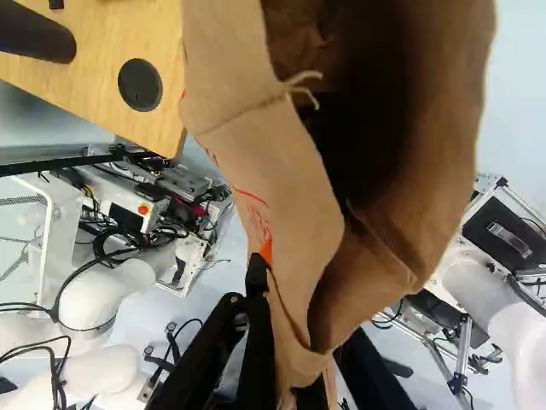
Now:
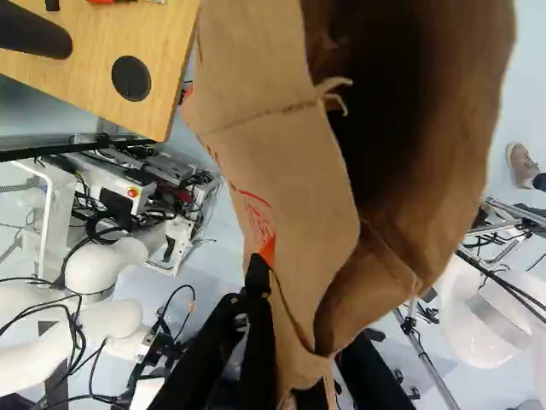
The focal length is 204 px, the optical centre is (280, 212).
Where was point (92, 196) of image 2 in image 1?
[102, 211]
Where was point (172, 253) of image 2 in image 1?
[182, 274]
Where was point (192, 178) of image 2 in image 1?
[207, 194]
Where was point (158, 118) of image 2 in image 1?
[169, 130]
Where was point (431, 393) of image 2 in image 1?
out of view
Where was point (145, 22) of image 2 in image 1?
[157, 19]
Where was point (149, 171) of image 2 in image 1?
[163, 185]
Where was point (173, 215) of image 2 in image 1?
[185, 233]
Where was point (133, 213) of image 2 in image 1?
[143, 230]
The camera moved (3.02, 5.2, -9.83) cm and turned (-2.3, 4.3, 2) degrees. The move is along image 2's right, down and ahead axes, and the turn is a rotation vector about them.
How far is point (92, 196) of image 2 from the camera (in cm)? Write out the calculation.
Same point in image 1: (102, 211)
Lens distortion: small
With the camera's turn undone = (102, 211) rotated by (2.3, -4.3, -2) degrees = (73, 209)
Parallax in x = 73 - 92 = -19 px
Pixels from centre = 73 - 280 = -207 px
Depth = (focal length * move right - pixels from centre * move ahead) / parallax = (204 * 3.02 - (-207) * (-9.83)) / (-19) = (616.08 - 2034.81) / (-19) = -1418.73 / (-19) = 74.7 cm
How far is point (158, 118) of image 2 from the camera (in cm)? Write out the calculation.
Same point in image 1: (169, 130)
Lens distortion: small
With the camera's turn undone = (169, 130) rotated by (2.3, -4.3, -2) degrees = (143, 121)
Parallax in x = 143 - 158 = -15 px
Pixels from centre = 143 - 280 = -137 px
Depth = (focal length * move right - pixels from centre * move ahead) / parallax = (204 * 3.02 - (-137) * (-9.83)) / (-15) = (616.08 - 1346.71) / (-15) = -730.63 / (-15) = 48.7 cm
